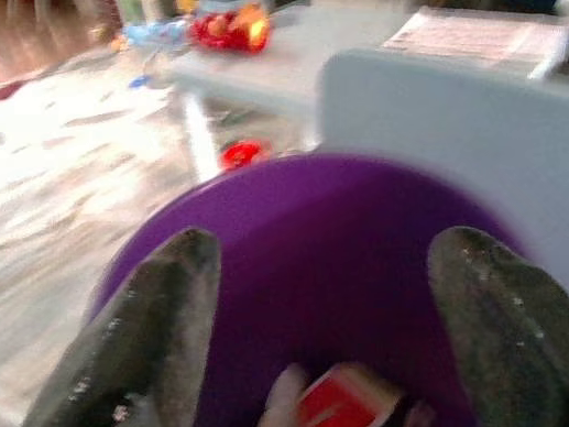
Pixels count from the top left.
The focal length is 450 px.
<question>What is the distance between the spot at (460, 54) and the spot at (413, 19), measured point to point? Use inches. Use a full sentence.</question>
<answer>Between the spot at (460, 54) and the spot at (413, 19), the distance is 9.3 in.</answer>
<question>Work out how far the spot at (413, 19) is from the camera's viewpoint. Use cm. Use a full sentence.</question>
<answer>The depth of the spot at (413, 19) is 104.0 cm.</answer>
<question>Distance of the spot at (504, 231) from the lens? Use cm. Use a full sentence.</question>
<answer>In this image, the depth of the spot at (504, 231) is roughly 29.1 cm.</answer>
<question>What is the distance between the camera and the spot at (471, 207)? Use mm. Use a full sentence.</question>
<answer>The spot at (471, 207) appears at a camera distance of 323 mm.</answer>
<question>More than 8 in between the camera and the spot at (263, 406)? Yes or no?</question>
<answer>Yes</answer>
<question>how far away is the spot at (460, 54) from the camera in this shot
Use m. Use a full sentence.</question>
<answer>The estimated depth of the spot at (460, 54) from the camera is 0.859 m.</answer>
